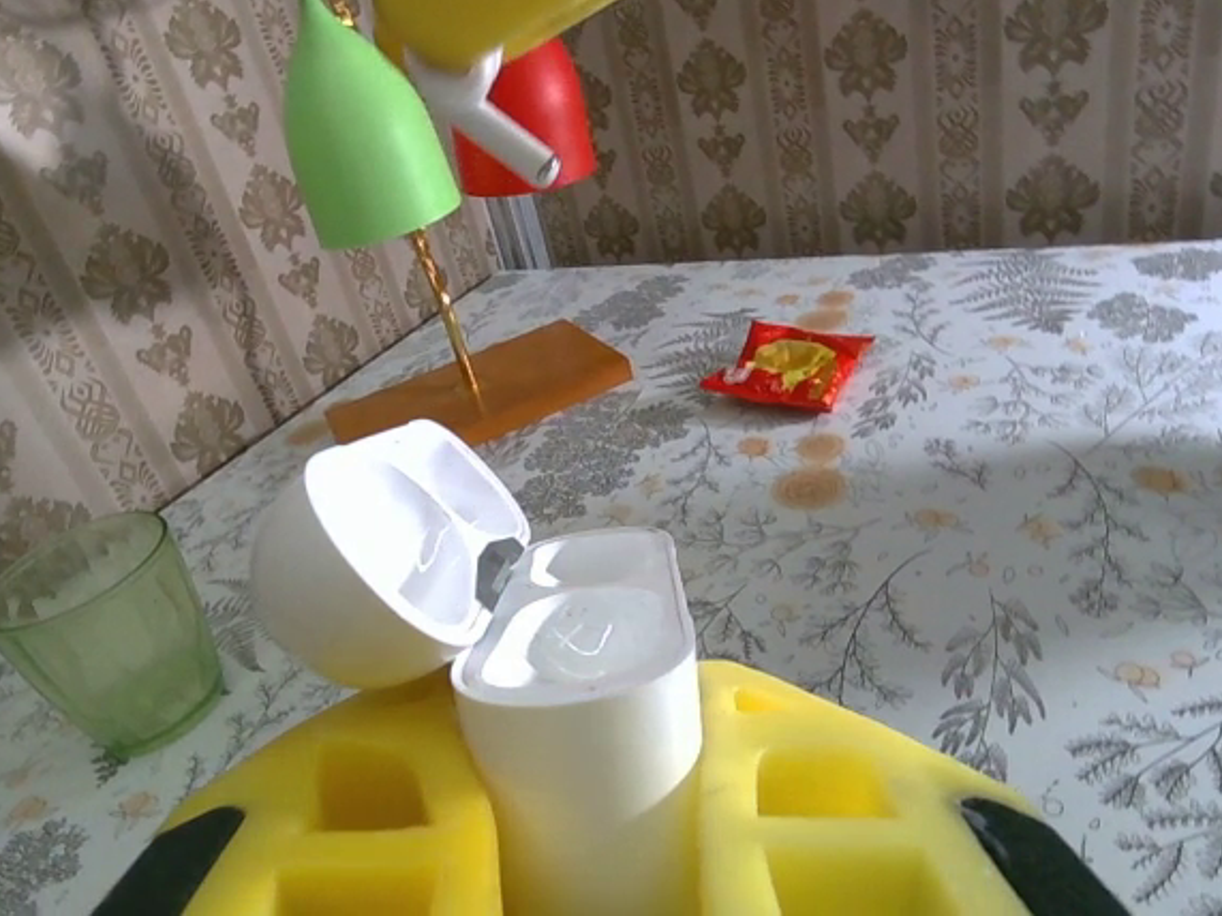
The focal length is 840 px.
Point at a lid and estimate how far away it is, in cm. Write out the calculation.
Position in the image: (382, 553)
Edges: (298, 479), (479, 636)
Apparent size = √((479 − 298)² + (636 − 479)²) = 240 px
True size ≈ 2.1 cm
Distance = focal length × true size / apparent size = 840 × 2.1 / 240 = 7.3 cm
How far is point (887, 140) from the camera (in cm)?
72.3
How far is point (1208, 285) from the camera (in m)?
0.540
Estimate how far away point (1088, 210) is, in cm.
67.5
